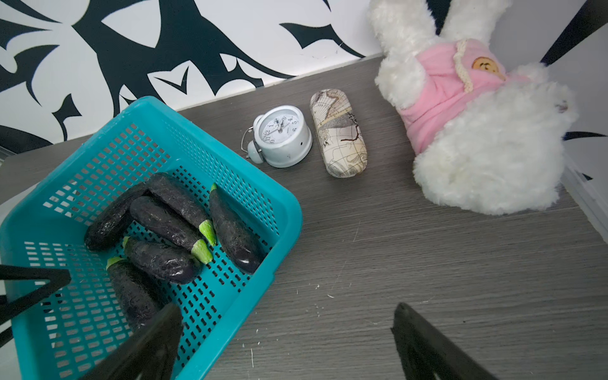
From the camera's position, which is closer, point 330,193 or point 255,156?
point 330,193

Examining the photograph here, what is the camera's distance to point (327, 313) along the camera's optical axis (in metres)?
0.242

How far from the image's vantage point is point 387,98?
10.01 inches

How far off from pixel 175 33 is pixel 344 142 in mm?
373

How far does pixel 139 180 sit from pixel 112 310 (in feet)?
0.620

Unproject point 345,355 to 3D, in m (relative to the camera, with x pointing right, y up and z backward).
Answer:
(0.055, -0.159, -0.221)

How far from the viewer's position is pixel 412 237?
0.254m

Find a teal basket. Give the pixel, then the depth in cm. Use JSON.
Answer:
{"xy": [286, 210], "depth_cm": 20.0}

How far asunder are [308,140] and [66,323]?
35.1 cm

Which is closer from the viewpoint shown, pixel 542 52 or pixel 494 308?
pixel 494 308

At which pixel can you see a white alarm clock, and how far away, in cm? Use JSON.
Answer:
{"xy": [283, 135], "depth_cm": 32.5}

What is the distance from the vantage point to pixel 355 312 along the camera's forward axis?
0.236 meters

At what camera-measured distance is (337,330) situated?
23.3cm

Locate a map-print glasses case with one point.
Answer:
(338,132)

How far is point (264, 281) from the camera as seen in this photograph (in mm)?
180

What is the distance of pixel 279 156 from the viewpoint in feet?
1.048

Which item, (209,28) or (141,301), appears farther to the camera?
(209,28)

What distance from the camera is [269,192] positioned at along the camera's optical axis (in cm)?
20.9

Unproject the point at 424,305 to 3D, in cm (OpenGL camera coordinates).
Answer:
(13.9, -11.1, -22.3)

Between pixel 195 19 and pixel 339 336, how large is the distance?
0.509m
